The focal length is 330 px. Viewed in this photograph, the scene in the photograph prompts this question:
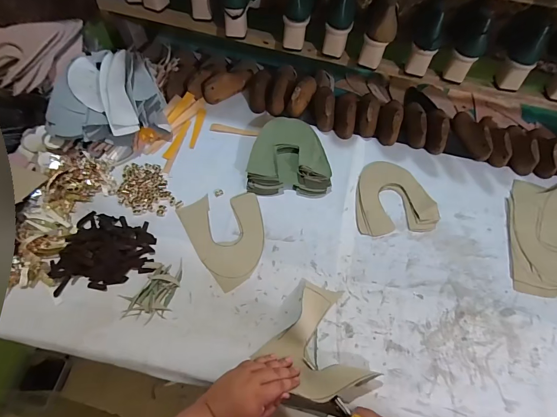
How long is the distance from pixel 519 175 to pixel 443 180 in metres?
0.189

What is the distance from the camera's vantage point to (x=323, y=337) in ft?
1.806

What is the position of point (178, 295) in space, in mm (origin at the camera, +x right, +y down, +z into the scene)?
(-176, 154, 578)

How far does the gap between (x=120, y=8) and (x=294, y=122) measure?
0.539 meters

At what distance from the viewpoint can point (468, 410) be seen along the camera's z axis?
19.64 inches

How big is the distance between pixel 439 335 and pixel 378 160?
0.384 metres

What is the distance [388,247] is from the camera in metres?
0.639

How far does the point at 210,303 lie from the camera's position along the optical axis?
573 millimetres

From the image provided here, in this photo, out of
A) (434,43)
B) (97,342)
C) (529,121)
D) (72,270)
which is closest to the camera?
(97,342)

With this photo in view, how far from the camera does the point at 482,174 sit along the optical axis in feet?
2.434

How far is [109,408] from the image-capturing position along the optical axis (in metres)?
1.166

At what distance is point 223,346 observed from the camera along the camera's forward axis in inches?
21.25

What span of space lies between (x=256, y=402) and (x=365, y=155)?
54.5cm

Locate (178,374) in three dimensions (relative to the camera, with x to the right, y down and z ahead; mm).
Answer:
(-159, 264, 519)

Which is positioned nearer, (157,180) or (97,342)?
(97,342)

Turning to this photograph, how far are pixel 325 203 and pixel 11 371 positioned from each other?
1.269 metres

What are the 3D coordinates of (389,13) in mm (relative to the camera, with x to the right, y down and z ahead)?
(223, -394, 658)

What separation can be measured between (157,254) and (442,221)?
57.0cm

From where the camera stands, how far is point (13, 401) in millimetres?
1137

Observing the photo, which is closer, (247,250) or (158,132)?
(247,250)

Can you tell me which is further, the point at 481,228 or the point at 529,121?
the point at 529,121

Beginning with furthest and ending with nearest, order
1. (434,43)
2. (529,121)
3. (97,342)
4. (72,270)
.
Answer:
(529,121)
(434,43)
(72,270)
(97,342)

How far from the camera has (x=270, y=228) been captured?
64.7 cm
